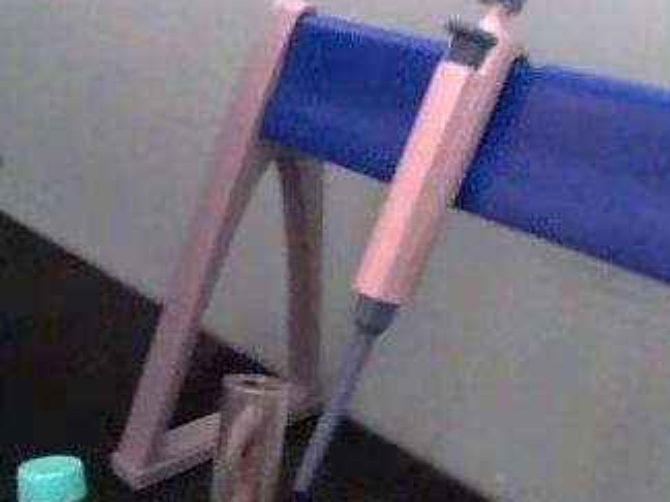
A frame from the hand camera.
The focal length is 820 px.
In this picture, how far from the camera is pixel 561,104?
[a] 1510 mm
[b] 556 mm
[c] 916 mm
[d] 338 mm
d
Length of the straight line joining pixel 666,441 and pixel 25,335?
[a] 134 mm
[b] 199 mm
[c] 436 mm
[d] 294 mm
c
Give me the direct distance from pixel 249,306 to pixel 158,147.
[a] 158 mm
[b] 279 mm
a
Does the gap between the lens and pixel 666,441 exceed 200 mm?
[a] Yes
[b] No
a
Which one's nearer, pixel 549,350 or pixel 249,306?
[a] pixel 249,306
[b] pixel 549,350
b
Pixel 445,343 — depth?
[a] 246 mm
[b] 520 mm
b
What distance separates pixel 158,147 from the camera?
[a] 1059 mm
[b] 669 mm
b
